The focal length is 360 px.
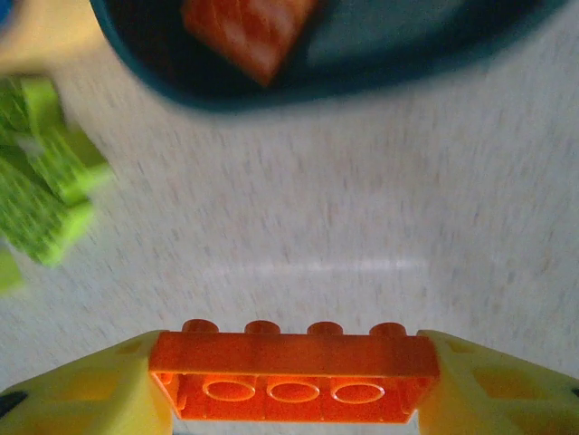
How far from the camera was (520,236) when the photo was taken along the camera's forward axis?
7.31 inches

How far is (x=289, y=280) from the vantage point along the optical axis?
228 millimetres

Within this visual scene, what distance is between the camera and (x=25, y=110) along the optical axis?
0.20m

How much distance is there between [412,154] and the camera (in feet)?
0.60

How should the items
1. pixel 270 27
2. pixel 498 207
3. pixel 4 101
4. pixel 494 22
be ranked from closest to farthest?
pixel 494 22, pixel 270 27, pixel 498 207, pixel 4 101

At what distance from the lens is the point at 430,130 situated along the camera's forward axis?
0.18 m

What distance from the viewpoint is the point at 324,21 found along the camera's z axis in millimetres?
166

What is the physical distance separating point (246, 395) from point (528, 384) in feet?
0.20

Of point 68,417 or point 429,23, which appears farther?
point 429,23

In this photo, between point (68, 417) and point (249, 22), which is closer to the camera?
point (68, 417)

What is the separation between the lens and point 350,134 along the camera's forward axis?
0.614 ft

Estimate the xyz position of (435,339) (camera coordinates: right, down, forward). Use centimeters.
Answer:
(3.5, 2.8, 8.4)

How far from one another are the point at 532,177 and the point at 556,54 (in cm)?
5.5

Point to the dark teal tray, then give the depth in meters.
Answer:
(434, 41), 0.157 meters

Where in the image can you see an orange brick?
(294,375)

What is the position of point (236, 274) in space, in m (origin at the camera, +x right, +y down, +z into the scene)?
(-0.036, 0.035, 0.235)

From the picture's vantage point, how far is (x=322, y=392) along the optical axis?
92 mm

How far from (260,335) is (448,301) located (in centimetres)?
16.3

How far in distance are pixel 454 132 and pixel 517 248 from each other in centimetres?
7.2
